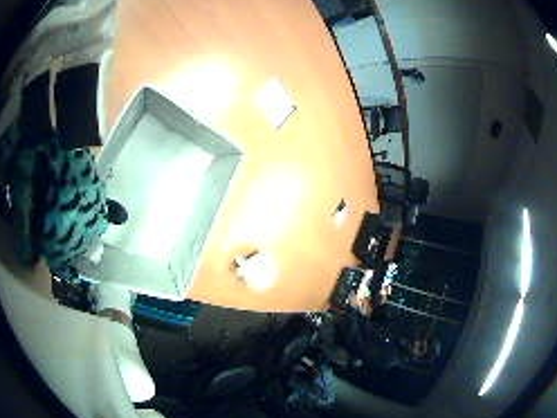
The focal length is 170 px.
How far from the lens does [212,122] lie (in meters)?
0.410

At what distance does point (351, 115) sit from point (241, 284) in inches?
45.26

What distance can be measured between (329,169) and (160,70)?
84.1 cm

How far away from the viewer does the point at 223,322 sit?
1.512m

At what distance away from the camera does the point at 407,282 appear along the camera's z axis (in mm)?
4062

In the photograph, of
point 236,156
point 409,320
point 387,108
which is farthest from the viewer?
point 409,320

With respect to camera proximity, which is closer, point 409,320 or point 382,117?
point 382,117

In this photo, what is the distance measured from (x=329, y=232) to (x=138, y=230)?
960 millimetres

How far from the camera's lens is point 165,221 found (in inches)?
15.07

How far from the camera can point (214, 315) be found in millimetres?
1429

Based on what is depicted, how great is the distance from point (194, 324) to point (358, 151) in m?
2.035

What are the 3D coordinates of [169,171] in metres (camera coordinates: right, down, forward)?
(-0.269, -0.086, 0.363)

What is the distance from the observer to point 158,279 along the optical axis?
0.303 meters

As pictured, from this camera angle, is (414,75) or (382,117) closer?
(414,75)

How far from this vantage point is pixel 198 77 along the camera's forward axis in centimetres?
34.4

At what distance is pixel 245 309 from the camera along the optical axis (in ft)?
2.168

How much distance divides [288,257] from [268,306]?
10.64 inches

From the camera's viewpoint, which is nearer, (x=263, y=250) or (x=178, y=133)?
(x=178, y=133)

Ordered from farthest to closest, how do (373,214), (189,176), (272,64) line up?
(373,214) → (272,64) → (189,176)

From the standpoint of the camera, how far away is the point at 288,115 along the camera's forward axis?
59.2 centimetres

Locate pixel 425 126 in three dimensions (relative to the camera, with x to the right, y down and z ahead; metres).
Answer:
(2.710, -1.443, 2.168)

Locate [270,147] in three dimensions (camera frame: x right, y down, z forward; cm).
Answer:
(-2.9, -21.8, 56.9)

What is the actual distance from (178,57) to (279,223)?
26.00 inches
